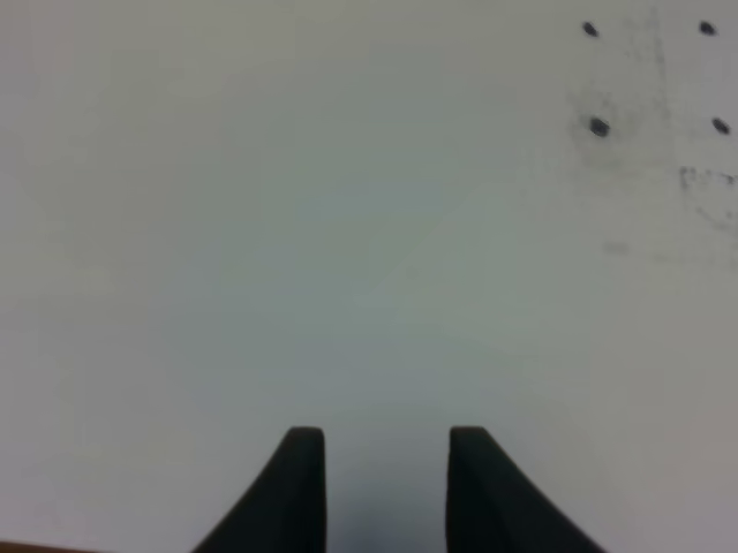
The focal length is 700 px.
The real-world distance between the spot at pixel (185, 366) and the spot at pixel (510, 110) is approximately 238 millimetres.
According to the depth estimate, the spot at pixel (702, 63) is 444 millimetres from the camera.
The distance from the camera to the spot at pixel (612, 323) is 373 millimetres.
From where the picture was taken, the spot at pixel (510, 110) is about 420 millimetres away.
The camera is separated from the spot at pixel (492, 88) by 425 millimetres.
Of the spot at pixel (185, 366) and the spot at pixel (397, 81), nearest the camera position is the spot at pixel (185, 366).
